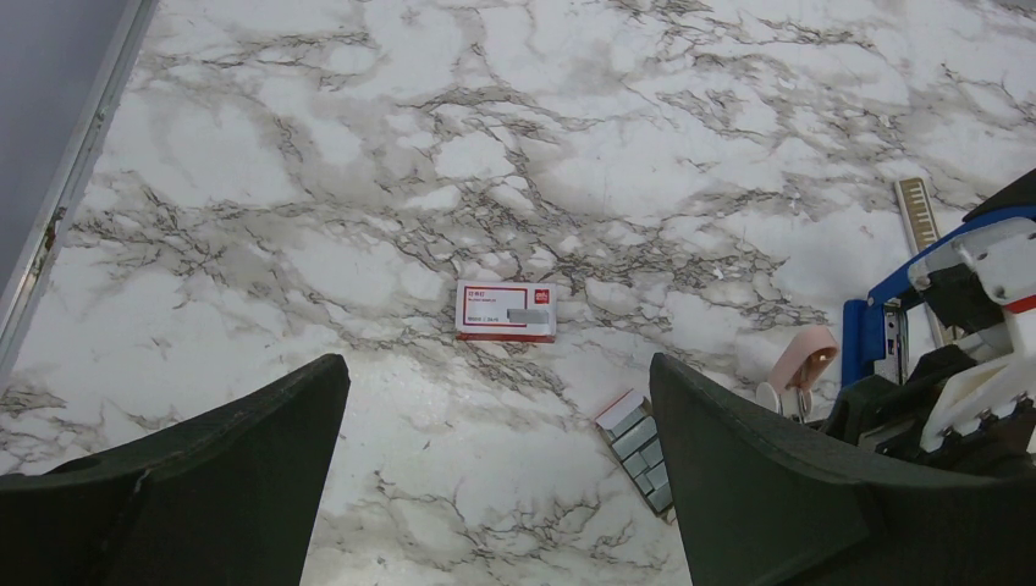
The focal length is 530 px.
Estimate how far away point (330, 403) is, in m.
0.135
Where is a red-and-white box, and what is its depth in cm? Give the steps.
Position in the image: (505, 310)
Opposite edges: (456, 310), (556, 313)
Apparent size = √((556 − 456)² + (313 − 310)²) = 100 px
True size ≈ 6.7 cm
Distance from the camera = focal length × true size ÷ apparent size = 530 × 6.7 ÷ 100 = 35.5 cm
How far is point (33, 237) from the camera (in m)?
0.375
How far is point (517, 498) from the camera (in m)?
0.346
